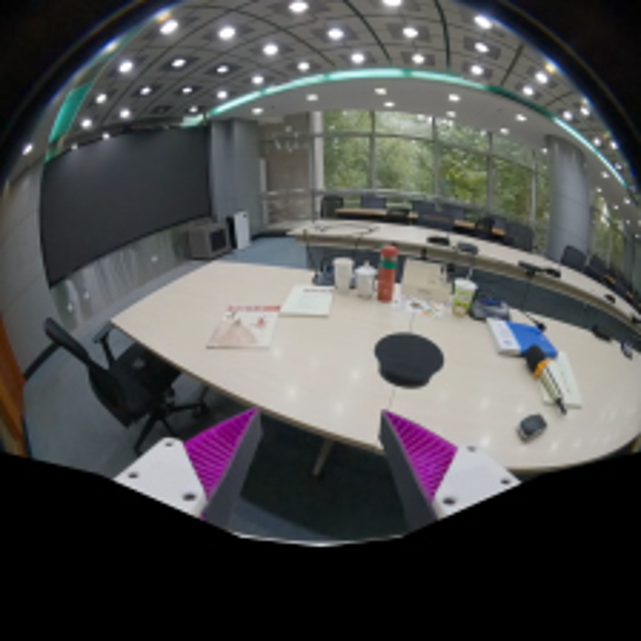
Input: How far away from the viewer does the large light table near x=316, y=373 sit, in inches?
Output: 25.8
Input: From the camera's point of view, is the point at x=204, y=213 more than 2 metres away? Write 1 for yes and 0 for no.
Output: 1
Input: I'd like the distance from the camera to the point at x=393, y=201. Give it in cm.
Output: 497.1
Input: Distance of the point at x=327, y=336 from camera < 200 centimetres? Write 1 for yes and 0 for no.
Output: 1
